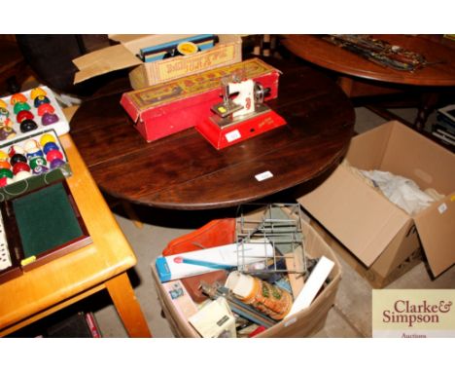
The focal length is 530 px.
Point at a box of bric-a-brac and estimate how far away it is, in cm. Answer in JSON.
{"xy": [249, 276], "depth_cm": 137.2}
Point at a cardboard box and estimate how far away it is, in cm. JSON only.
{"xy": [285, 325], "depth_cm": 128.2}
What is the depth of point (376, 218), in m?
1.496
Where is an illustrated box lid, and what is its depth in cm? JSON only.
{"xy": [194, 90], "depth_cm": 135.5}
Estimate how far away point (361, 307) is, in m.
1.574
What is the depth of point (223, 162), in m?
1.287
